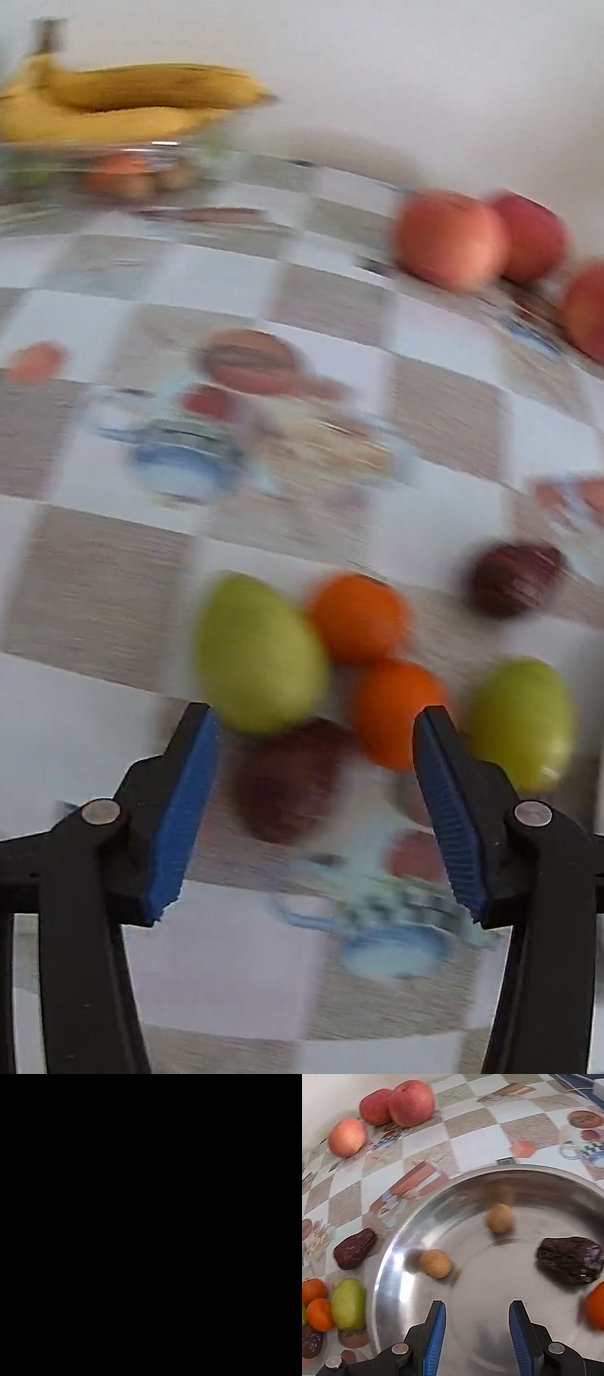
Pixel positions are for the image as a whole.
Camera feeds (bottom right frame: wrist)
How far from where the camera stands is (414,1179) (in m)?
0.264

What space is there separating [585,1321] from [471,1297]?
98mm

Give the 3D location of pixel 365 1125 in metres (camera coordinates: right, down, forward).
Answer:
(-0.181, -0.208, 0.402)

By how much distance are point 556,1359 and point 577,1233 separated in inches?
5.54

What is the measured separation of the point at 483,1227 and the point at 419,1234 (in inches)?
2.36

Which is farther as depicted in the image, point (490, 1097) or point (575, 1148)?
point (490, 1097)

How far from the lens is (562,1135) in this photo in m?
0.231

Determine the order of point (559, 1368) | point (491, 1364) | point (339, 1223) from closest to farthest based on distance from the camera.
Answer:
point (559, 1368), point (491, 1364), point (339, 1223)

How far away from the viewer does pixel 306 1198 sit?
0.343 m

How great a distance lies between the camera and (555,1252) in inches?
6.15

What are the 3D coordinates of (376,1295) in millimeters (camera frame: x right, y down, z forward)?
(-65, 57, 173)

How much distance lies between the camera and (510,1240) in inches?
7.65

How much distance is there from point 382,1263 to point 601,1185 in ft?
0.753

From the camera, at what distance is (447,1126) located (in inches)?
11.78

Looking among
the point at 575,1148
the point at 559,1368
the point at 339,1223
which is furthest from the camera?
the point at 339,1223

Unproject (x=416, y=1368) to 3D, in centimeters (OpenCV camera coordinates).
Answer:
(-1.4, 5.1, 6.7)

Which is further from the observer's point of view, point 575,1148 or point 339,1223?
point 339,1223

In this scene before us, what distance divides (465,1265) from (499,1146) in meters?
0.147

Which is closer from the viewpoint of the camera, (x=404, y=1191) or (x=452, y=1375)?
(x=452, y=1375)

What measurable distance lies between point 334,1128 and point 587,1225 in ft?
1.319

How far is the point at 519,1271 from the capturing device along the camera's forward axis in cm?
17.9

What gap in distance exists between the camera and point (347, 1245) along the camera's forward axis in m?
0.219

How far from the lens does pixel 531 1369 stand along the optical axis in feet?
0.202
